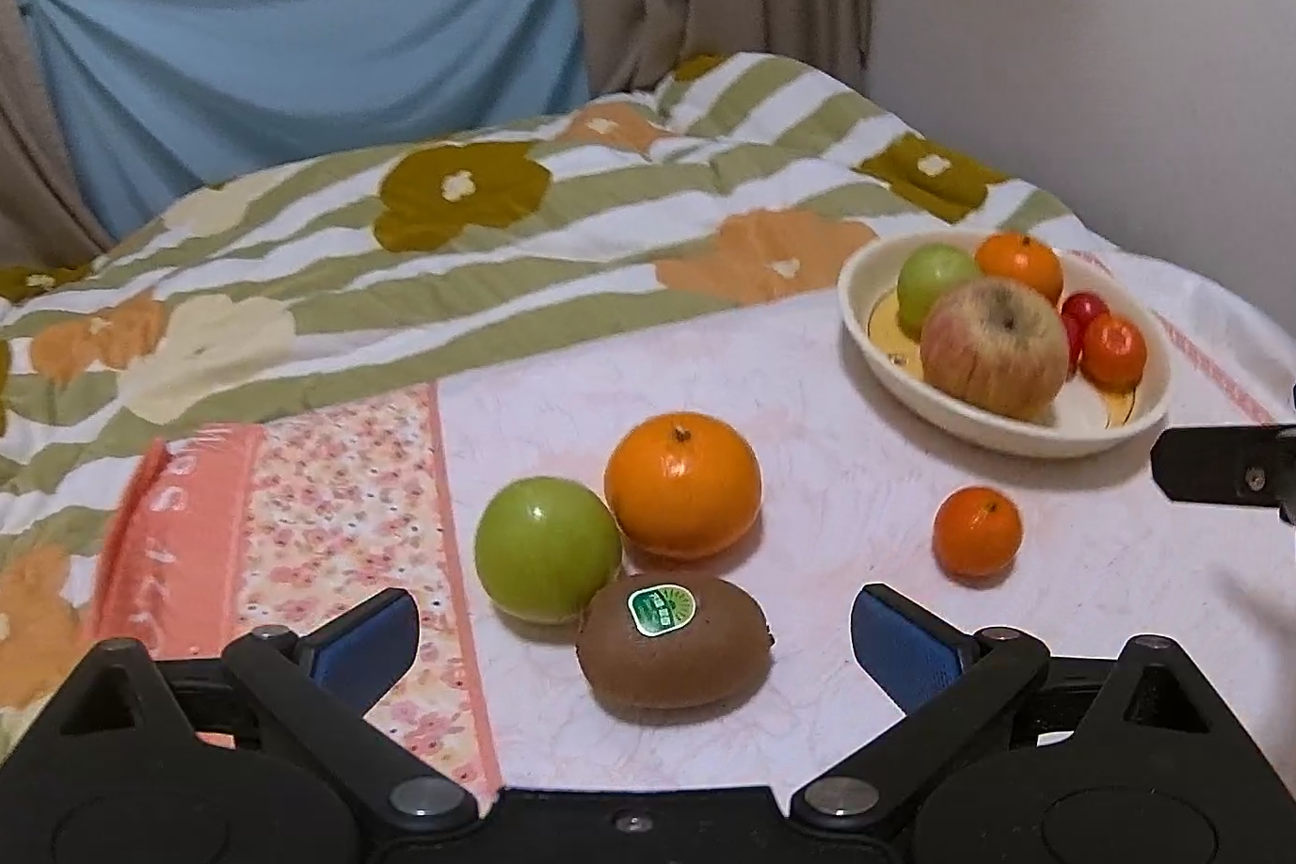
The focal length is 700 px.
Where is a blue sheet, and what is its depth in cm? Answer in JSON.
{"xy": [402, 8], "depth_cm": 118.8}
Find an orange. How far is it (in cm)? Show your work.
Location: (684, 476)
Endpoints: (617, 521), (751, 450)
Size in the image = sqrt((751 - 617)^2 + (521 - 450)^2) = 152 px
Actual size: about 5.8 cm
Distance from the camera = focal length * actual size / size in the image = 700 * 5.8 / 152 = 26.7 cm
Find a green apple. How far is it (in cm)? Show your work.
Location: (549, 539)
Endpoints: (491, 600), (596, 495)
Size in the image = sqrt((596 - 491)^2 + (600 - 495)^2) = 148 px
Actual size: about 5.4 cm
Distance from the camera = focal length * actual size / size in the image = 700 * 5.4 / 148 = 25.5 cm
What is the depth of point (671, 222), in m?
0.84
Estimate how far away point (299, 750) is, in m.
0.07
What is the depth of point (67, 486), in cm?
61.9
